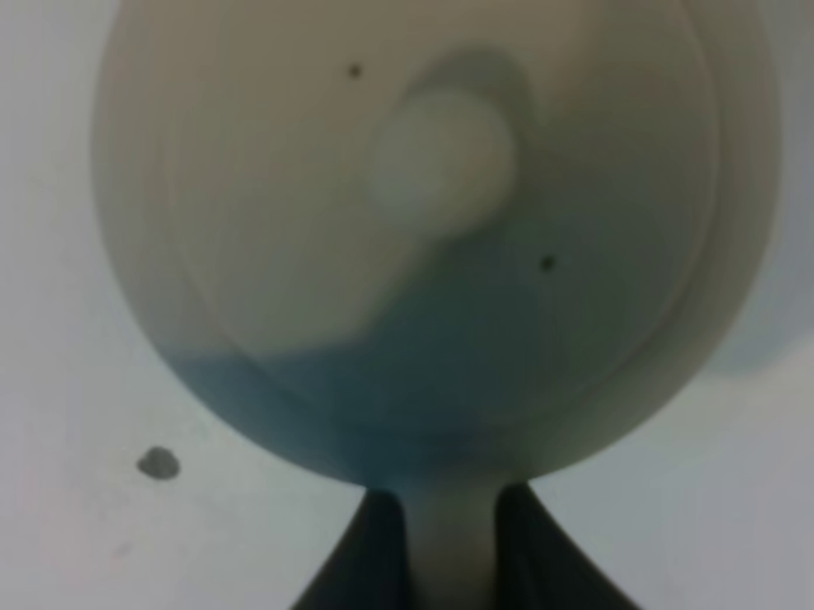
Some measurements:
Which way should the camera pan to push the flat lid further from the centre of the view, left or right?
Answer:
right
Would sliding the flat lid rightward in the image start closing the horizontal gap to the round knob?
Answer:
yes
